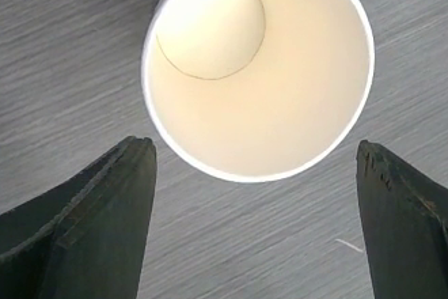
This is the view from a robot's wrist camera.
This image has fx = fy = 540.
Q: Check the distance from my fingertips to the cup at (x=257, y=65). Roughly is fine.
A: 15 cm
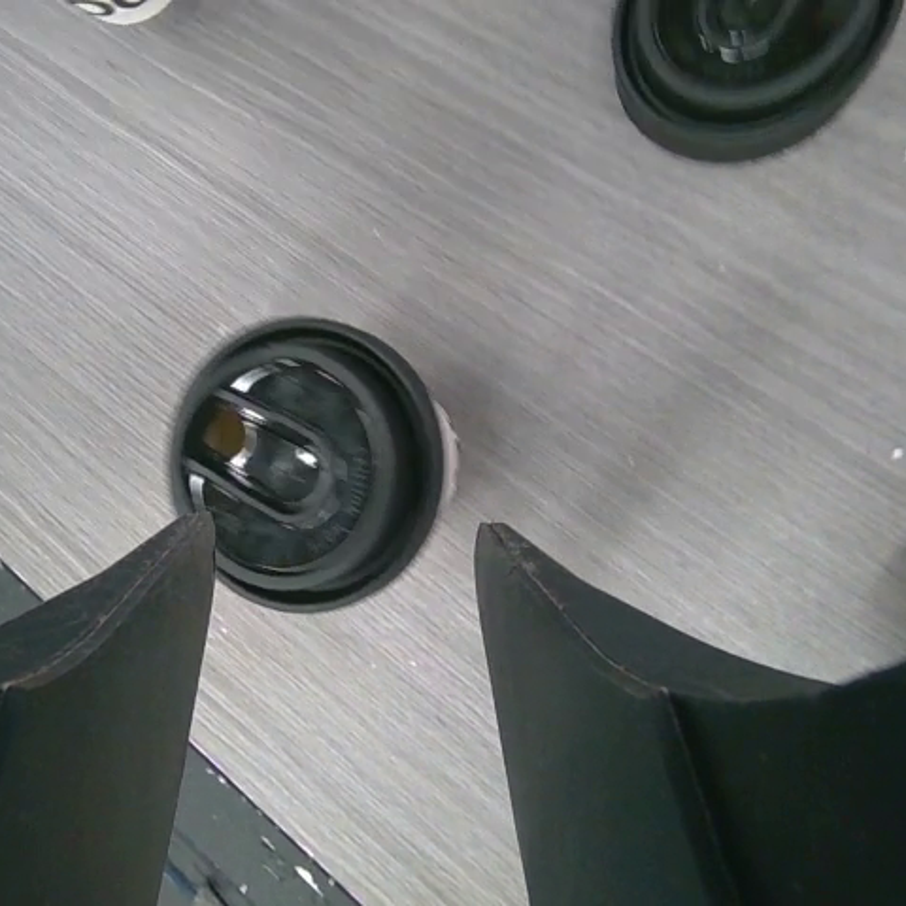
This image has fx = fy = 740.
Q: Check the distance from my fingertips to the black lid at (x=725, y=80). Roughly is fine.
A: 21 cm
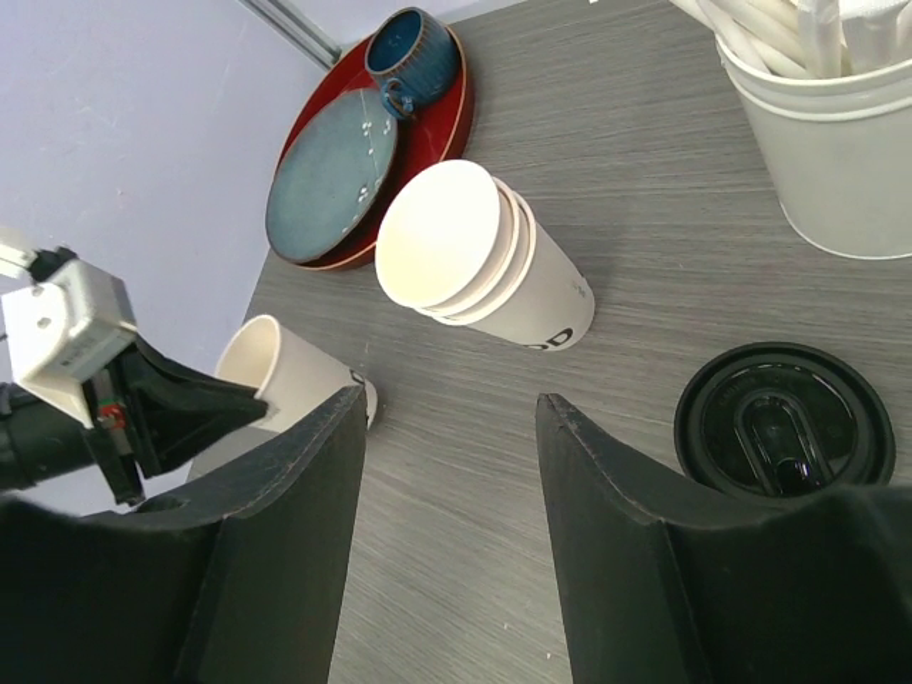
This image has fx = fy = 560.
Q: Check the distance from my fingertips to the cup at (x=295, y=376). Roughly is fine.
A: 28 cm
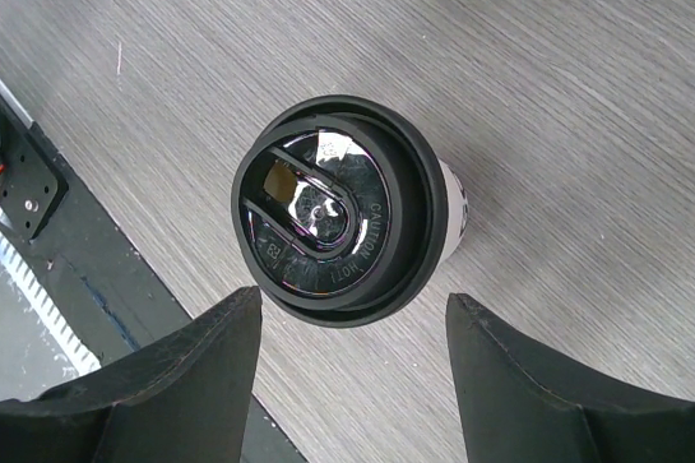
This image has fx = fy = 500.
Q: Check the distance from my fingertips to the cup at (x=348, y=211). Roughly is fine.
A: 4 cm
